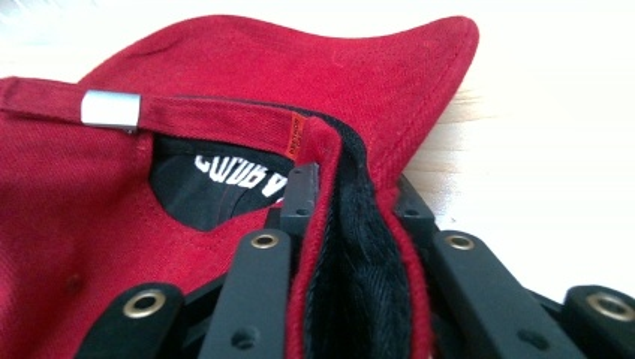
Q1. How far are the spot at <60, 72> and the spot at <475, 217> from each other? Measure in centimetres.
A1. 33.2 centimetres

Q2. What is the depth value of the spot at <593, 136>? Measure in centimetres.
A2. 13.6 centimetres

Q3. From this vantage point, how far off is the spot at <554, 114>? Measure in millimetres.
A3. 146 millimetres

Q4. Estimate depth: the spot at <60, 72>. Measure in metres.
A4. 0.274 metres

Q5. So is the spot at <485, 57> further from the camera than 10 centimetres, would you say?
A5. yes

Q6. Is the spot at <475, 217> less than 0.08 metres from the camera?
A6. no

